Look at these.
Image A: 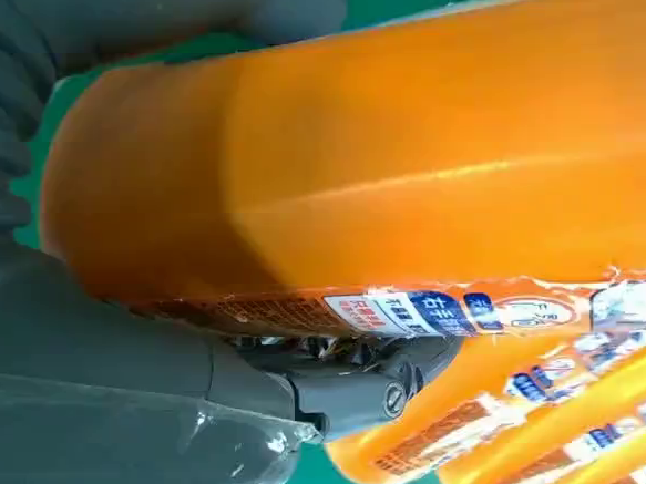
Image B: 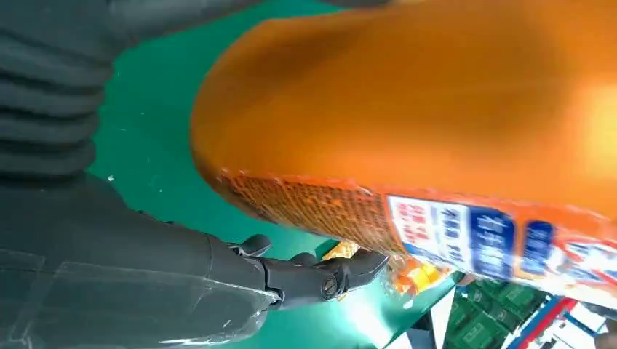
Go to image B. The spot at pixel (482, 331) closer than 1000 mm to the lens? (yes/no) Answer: No
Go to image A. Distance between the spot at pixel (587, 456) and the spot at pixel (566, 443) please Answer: 21 mm
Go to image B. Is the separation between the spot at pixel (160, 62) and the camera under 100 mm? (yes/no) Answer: No
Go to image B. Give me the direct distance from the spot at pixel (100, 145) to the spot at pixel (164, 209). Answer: 70 mm
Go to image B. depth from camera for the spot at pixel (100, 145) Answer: 207 mm
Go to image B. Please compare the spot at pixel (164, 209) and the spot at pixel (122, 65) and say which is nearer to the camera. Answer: The spot at pixel (122, 65)
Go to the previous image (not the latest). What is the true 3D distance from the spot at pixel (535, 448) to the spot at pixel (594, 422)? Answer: 37 mm
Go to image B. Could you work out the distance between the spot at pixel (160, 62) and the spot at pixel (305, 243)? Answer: 251 mm
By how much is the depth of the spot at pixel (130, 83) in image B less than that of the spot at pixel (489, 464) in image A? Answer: 84 mm
